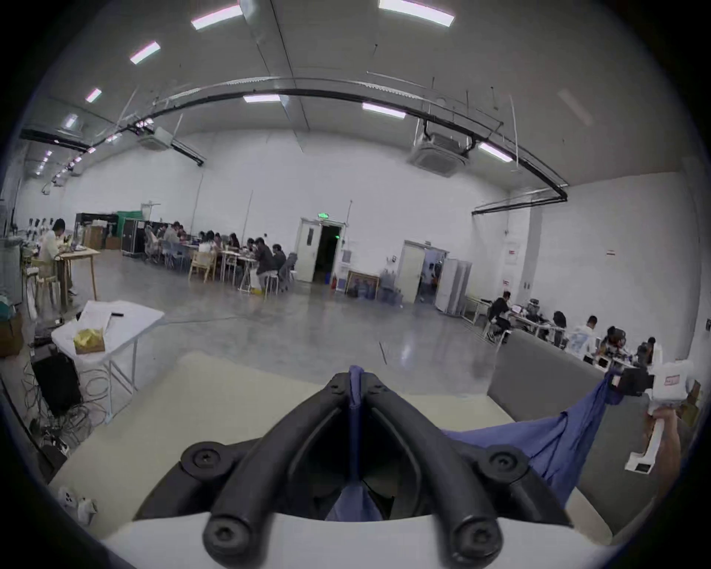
Query: Can you tell if the spot at (527, 188) is closer to the camera than the spot at (274, 383)? Yes or no?
Result: no
Query: Which is farther out, the spot at (260, 263) or the spot at (432, 350)?
Result: the spot at (260, 263)
Query: From where the camera stands, is the spot at (276, 280) or the spot at (336, 325) closer?
Result: the spot at (336, 325)
